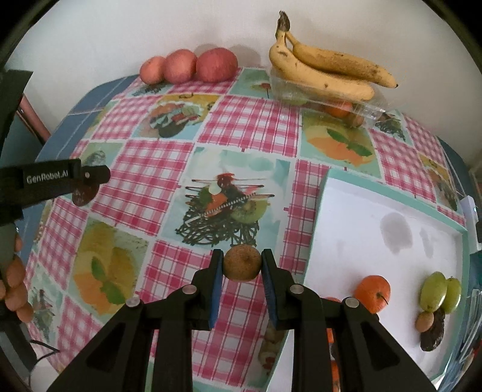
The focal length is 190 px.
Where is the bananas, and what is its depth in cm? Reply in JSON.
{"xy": [328, 71], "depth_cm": 20.0}
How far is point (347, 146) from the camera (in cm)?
20.7
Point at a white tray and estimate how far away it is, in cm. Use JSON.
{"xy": [392, 193], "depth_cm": 15.2}
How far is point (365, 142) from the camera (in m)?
0.212
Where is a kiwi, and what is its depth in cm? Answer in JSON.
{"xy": [242, 263], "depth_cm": 10.9}
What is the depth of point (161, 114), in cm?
25.4
